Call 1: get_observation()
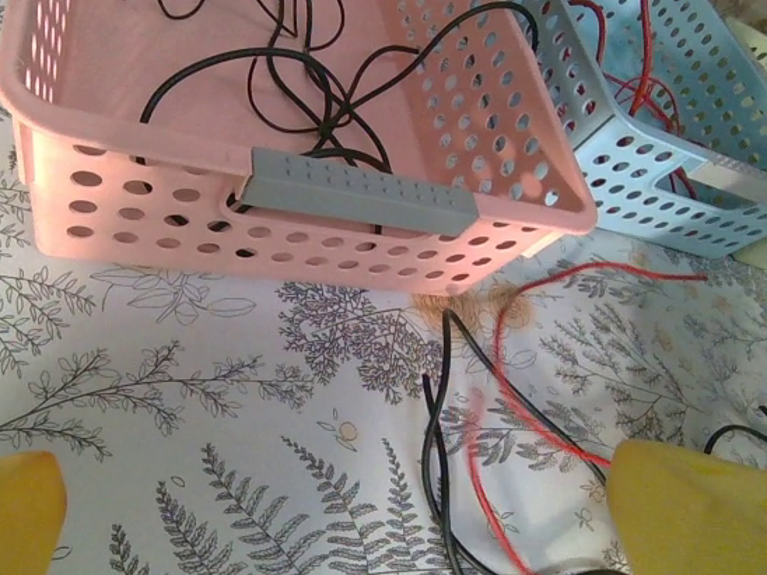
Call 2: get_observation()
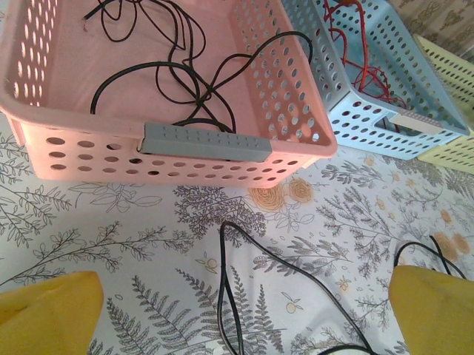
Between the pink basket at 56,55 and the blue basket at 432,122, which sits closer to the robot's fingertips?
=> pink basket
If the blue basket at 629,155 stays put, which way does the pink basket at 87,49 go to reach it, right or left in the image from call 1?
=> right
